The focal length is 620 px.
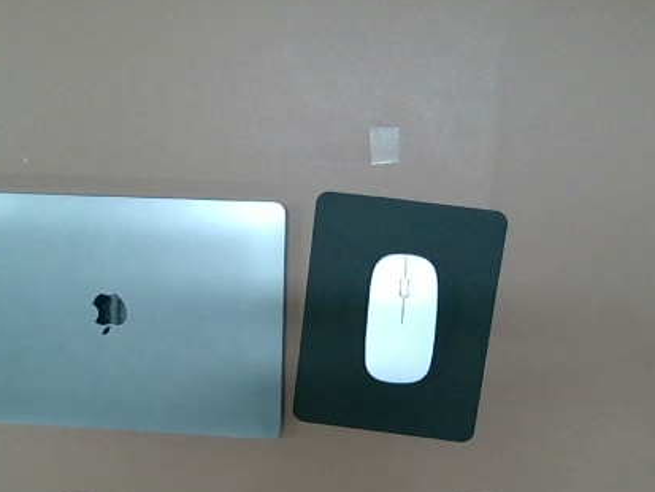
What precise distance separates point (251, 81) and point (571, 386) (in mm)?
381

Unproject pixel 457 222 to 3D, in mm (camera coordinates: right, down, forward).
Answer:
(110, -19, 525)

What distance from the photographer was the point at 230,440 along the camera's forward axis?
55.3 centimetres

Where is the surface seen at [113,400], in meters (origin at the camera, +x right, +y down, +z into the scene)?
(-0.194, 0.140, 0.544)

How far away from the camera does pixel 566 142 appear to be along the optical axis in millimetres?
516

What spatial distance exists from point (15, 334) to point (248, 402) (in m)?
0.219

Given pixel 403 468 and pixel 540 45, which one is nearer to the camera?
pixel 540 45

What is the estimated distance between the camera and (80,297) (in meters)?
0.535

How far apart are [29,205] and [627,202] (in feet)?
1.672

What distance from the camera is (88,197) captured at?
527 mm

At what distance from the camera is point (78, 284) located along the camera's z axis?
534 millimetres

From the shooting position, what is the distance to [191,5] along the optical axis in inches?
20.44

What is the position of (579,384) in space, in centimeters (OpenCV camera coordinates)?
(22.1, 12.2, 53.4)

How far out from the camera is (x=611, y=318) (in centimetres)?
52.7

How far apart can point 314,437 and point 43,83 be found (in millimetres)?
391

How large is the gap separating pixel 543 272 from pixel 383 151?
171 mm

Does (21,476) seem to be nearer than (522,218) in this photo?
No

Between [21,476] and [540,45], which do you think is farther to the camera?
[21,476]

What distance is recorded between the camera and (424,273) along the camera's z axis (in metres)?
0.529

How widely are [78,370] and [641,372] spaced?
49.7cm

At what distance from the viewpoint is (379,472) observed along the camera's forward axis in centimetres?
55.0
